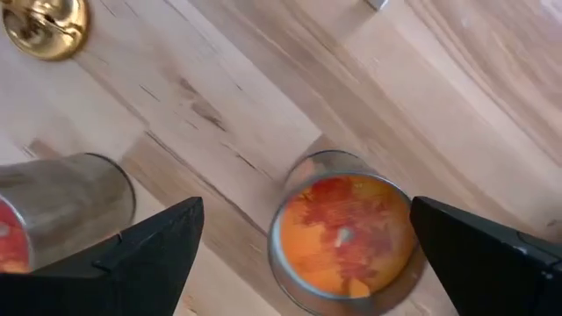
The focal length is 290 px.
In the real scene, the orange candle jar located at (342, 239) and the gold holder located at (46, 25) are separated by 26 cm, point to point.
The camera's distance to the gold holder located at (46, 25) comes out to 21 cm.
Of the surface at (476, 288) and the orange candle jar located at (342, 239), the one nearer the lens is the surface at (476, 288).
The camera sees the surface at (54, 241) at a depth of 16 cm.
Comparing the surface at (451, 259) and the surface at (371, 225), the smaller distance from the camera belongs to the surface at (451, 259).
